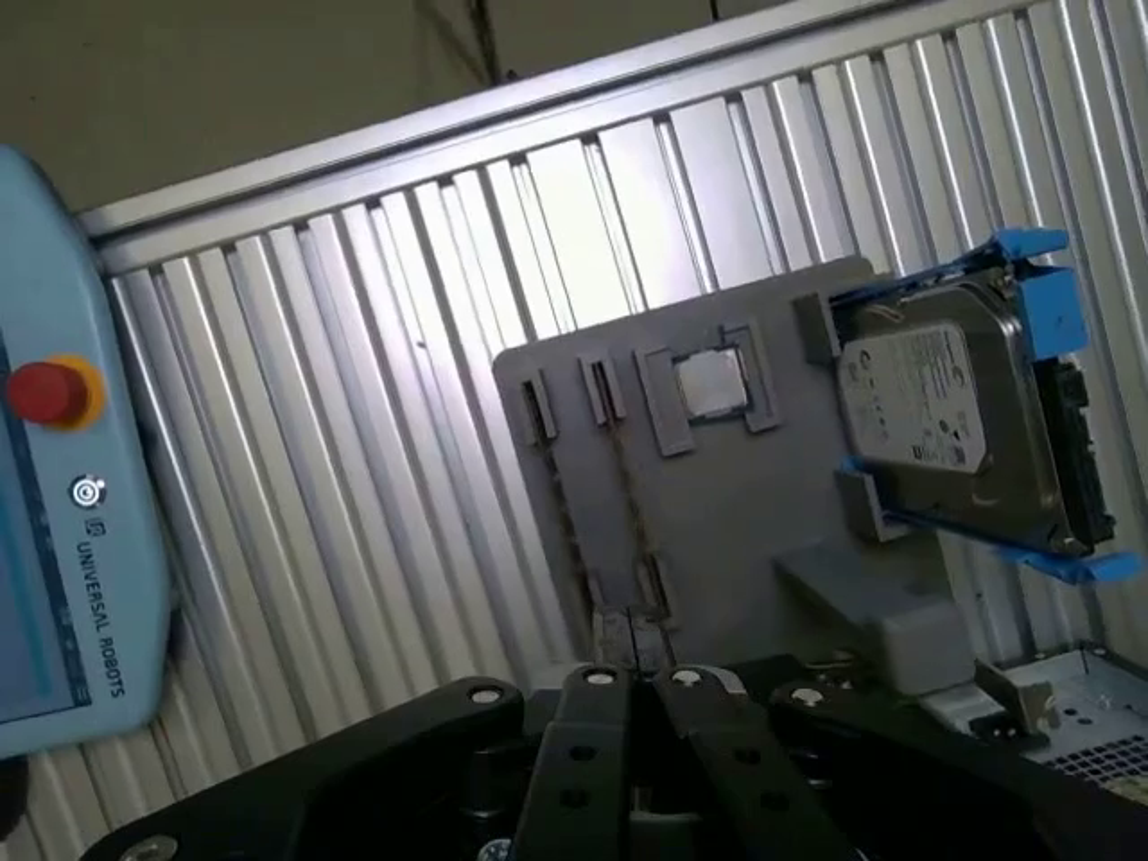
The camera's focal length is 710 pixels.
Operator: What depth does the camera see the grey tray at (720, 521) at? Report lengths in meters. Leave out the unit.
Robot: 0.375
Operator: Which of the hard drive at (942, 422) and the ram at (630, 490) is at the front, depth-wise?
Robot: hard drive
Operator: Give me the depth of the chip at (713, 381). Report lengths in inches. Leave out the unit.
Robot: 14.3
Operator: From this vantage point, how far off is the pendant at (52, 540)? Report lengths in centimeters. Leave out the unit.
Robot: 34.6
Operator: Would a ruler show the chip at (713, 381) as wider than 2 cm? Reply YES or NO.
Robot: YES
